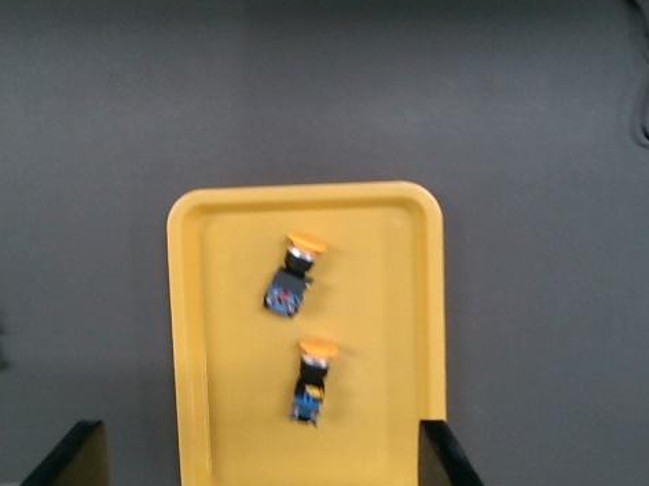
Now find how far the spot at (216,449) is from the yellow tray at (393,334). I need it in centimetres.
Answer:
23 centimetres.
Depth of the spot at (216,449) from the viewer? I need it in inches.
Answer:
22 inches.
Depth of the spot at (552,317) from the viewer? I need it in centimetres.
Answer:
54 centimetres.
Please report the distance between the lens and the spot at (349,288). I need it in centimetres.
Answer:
54 centimetres.
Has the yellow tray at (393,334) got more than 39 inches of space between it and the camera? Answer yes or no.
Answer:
No.
